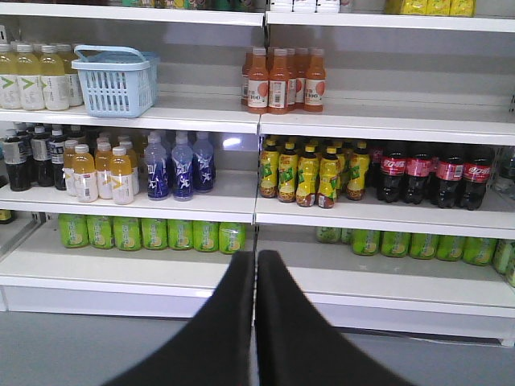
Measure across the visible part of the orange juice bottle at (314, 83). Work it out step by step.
True size: about 19.6 cm
Edge pixels: (313, 111), (317, 48)
Size in the image = sqrt((317 - 313)^2 + (111 - 48)^2) = 63 px
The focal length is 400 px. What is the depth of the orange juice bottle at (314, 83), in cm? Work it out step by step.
Depth = focal length * true size / size in the image = 400 * 19.6 / 63 = 124.4 cm
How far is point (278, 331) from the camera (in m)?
0.075
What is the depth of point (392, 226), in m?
1.255
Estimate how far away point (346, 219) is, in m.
1.256
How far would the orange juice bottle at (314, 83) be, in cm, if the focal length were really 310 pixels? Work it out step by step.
Depth = focal length * true size / size in the image = 310 * 19.6 / 63 = 96.4 cm
